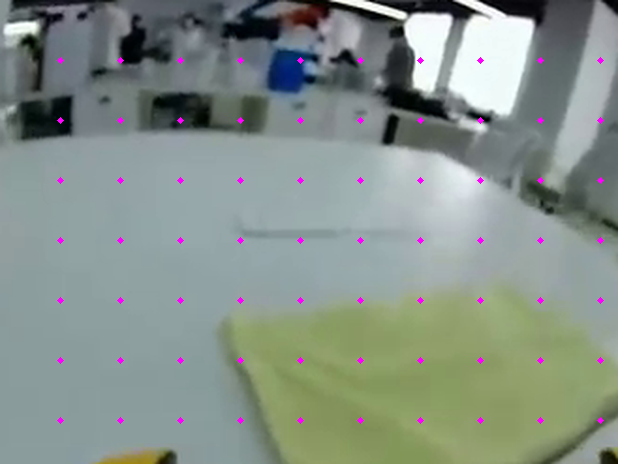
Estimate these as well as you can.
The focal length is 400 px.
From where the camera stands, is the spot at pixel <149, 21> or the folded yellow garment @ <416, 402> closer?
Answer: The folded yellow garment @ <416, 402>.
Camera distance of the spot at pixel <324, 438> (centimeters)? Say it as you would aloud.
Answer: Twenty-four centimetres.
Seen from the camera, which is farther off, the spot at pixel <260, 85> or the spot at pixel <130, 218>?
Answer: The spot at pixel <260, 85>.
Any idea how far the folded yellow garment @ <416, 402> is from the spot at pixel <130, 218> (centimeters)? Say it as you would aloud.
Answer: Forty-four centimetres.
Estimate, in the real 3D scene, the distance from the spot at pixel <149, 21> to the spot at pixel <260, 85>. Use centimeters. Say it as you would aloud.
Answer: Four hundred sixty-one centimetres.
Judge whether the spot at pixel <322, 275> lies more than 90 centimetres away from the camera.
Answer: No.
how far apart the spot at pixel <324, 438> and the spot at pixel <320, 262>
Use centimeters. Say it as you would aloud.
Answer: Twenty-five centimetres.
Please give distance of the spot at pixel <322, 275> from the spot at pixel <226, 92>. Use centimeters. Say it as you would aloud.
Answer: Two hundred three centimetres.
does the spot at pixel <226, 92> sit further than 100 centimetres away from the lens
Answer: Yes.
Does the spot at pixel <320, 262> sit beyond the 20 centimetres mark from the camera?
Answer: Yes.
